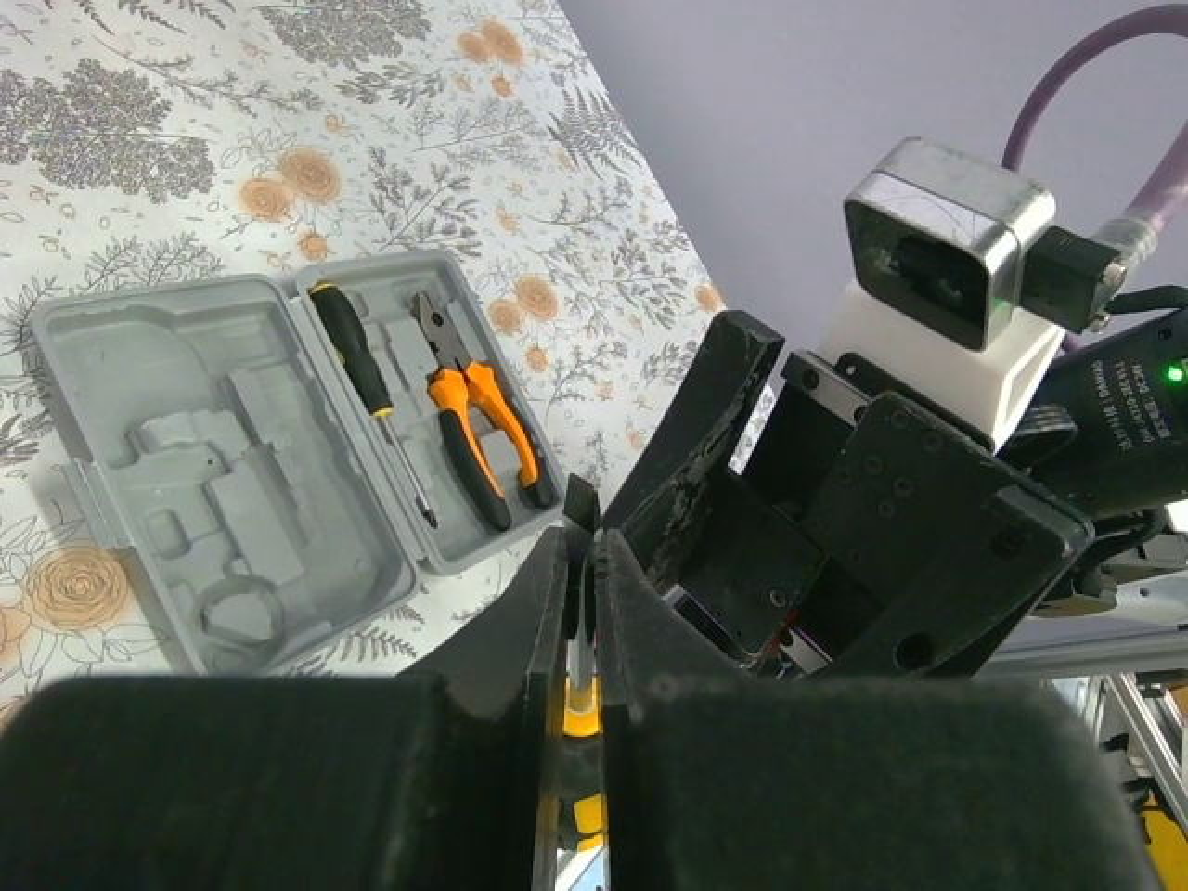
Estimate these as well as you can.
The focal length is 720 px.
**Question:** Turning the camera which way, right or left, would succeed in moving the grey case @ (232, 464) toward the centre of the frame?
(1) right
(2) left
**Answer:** 2

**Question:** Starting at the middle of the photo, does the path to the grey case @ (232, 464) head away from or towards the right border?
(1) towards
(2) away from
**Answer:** 2

